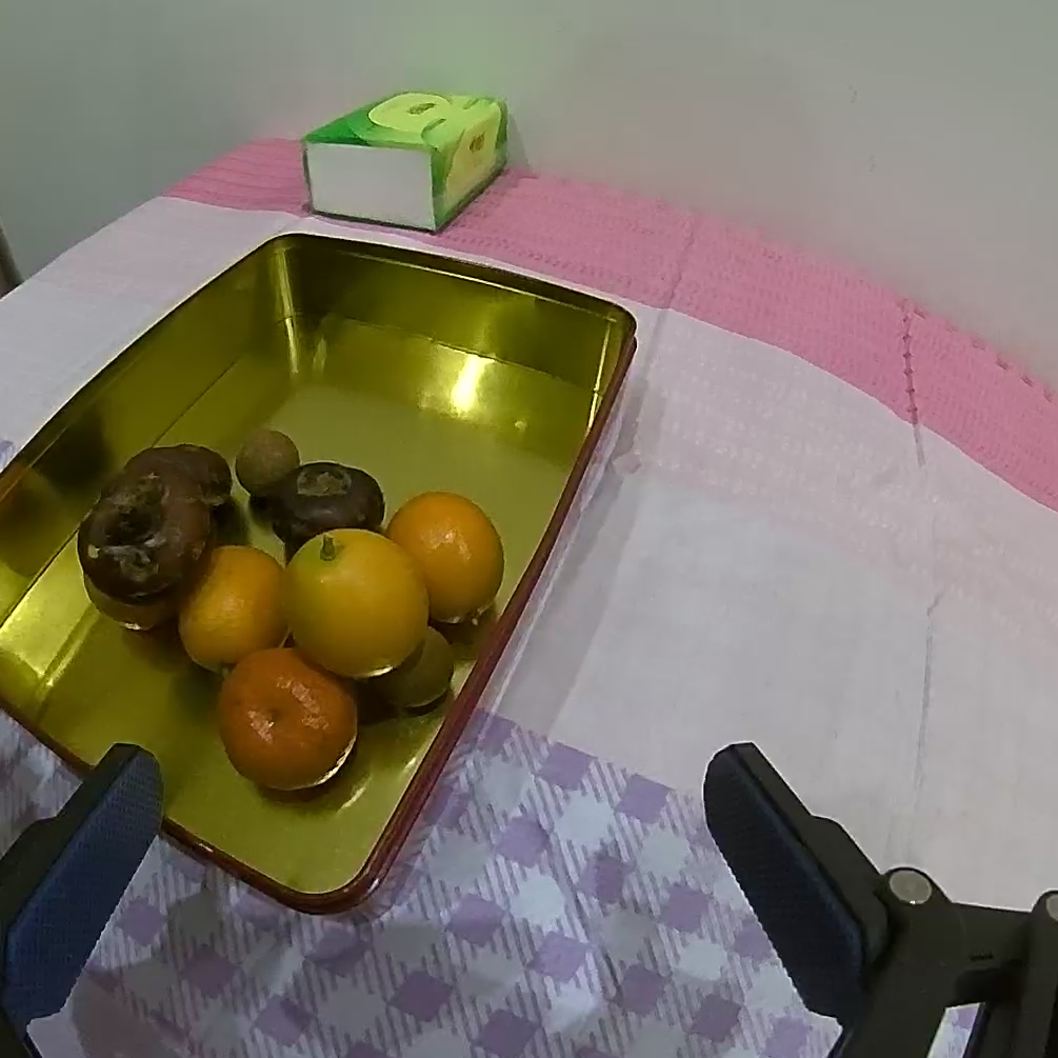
Which vertical edge of the frame is the closest one to the wrinkled dark brown fruit at pixel column 323, row 496, left or right?
=> Left.
Turn the image a quarter turn anticlockwise: which of the wrinkled dark brown fruit at pixel column 323, row 496 or the orange at pixel column 282, row 714 is then nearer the right-hand edge?
=> The orange.
To drag the orange at pixel column 282, row 714 toward the middle of the image, which side of it do you hold, left or right?
=> Right.
